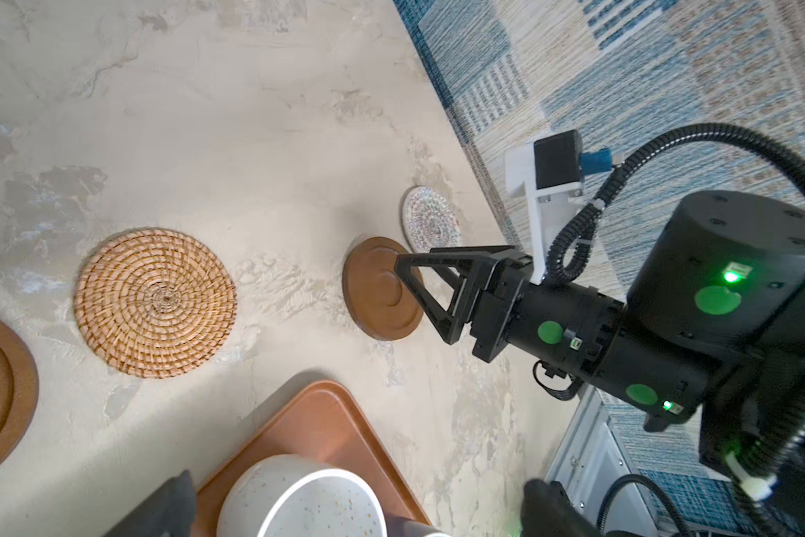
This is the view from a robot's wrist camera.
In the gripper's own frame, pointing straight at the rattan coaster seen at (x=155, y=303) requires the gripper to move down.
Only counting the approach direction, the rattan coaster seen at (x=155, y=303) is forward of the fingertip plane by 173 millimeters.
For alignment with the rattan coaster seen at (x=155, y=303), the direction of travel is left.
